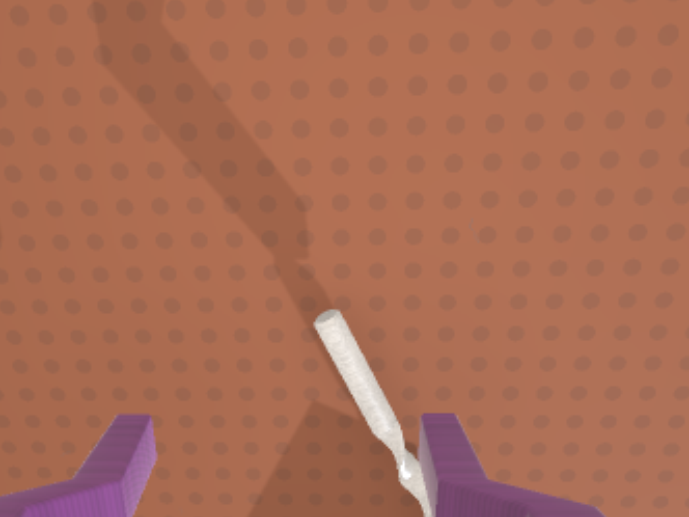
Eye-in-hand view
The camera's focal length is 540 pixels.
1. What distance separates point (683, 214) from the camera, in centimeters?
14.1 cm
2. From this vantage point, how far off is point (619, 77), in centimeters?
12.9 cm
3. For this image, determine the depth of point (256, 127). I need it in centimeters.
13.2 cm
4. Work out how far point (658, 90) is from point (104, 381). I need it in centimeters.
16.6 cm
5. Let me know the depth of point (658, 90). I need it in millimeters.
131 mm
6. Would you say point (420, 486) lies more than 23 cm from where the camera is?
no
